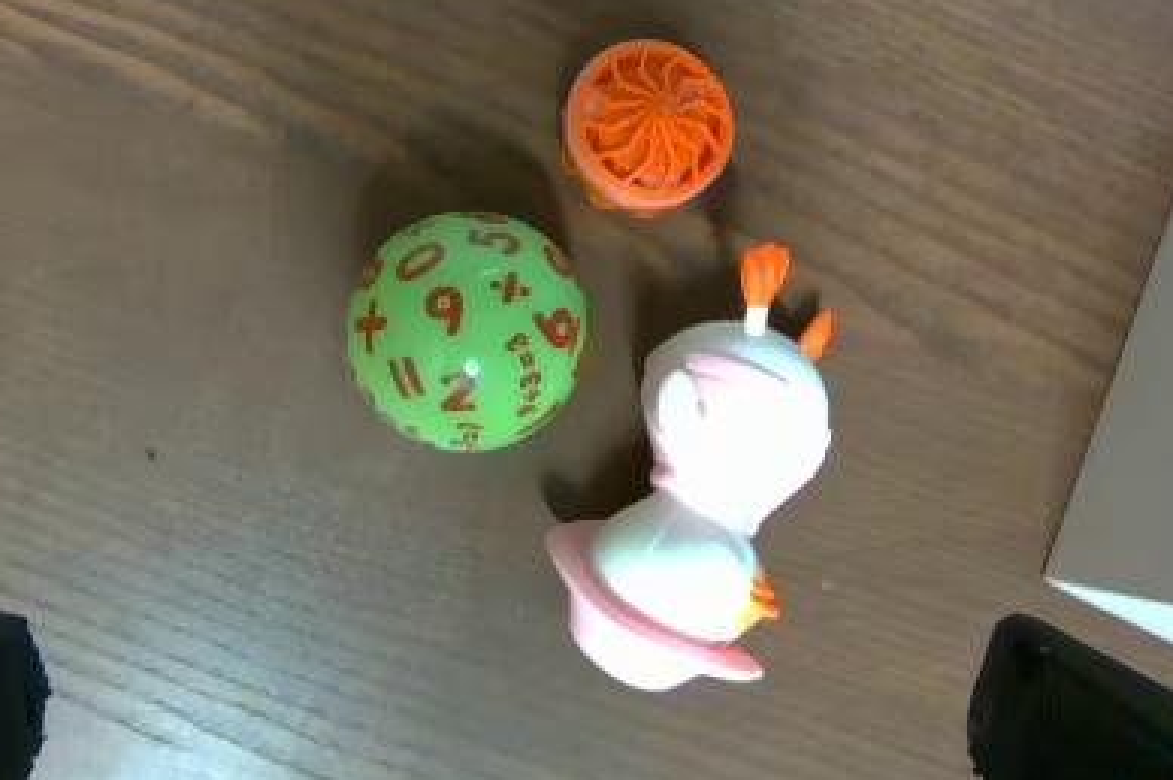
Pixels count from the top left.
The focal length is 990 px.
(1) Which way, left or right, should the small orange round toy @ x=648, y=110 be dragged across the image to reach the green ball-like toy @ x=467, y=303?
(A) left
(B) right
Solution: (A) left
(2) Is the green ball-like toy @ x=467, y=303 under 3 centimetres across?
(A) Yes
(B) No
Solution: (B) No
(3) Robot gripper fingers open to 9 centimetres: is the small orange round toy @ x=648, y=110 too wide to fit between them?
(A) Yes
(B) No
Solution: (B) No
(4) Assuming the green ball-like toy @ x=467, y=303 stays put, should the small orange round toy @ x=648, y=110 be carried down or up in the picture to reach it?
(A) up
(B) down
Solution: (B) down
